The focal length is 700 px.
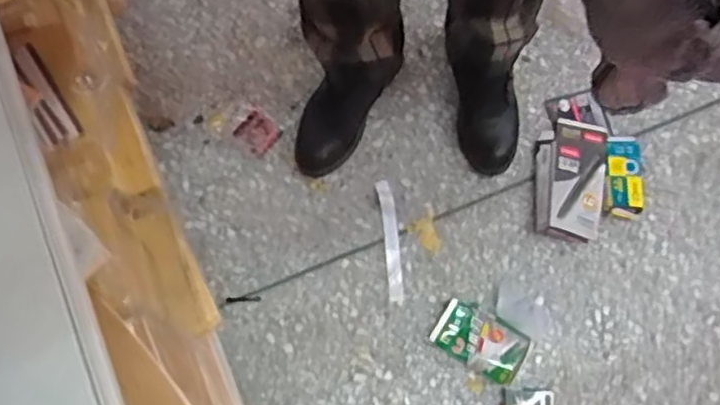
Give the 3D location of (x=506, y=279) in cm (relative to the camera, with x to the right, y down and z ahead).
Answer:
(22.5, 11.9, 107.9)

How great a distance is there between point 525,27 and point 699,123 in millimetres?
400

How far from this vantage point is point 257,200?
1103 mm

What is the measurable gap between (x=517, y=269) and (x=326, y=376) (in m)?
0.334

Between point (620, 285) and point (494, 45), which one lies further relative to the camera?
point (620, 285)

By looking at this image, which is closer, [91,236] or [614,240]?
[91,236]

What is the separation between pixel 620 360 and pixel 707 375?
13.0 centimetres

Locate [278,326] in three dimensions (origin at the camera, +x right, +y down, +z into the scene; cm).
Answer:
(-12.3, 18.8, 105.7)

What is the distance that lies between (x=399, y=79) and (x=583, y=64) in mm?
305

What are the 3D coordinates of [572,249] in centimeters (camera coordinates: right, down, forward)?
(33.1, 7.3, 109.2)

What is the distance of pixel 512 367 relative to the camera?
1.022 meters

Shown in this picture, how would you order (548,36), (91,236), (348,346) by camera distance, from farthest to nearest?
(548,36) → (348,346) → (91,236)

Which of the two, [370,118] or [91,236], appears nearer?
[91,236]

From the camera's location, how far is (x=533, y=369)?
1054 millimetres

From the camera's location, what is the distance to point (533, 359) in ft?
3.471

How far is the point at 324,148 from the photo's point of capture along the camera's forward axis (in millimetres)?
1082

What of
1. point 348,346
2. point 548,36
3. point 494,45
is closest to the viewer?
point 494,45

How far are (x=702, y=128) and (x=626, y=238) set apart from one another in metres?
0.233

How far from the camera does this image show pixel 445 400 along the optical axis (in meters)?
1.037

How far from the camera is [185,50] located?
116.3 cm

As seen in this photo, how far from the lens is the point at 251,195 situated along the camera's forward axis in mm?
1105

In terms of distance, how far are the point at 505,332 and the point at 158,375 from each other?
52.8 centimetres

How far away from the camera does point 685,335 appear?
106.4cm
